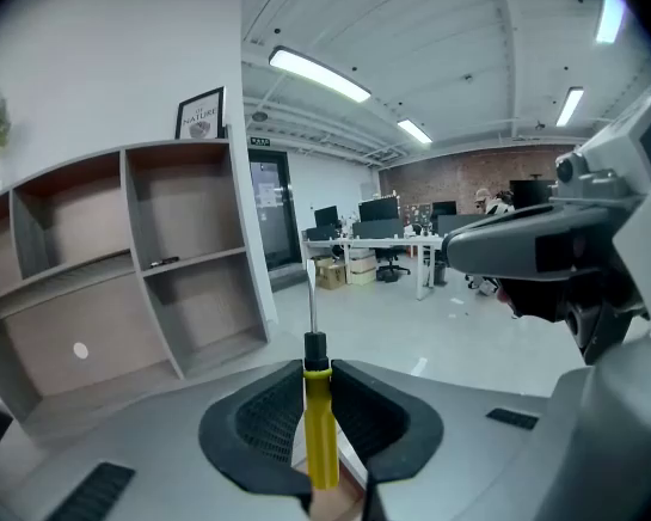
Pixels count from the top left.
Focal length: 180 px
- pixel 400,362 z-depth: 1.23m.
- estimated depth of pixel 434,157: 4.22m.
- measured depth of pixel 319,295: 2.84m.
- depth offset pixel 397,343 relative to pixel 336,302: -1.04m.
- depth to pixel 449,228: 1.79m.
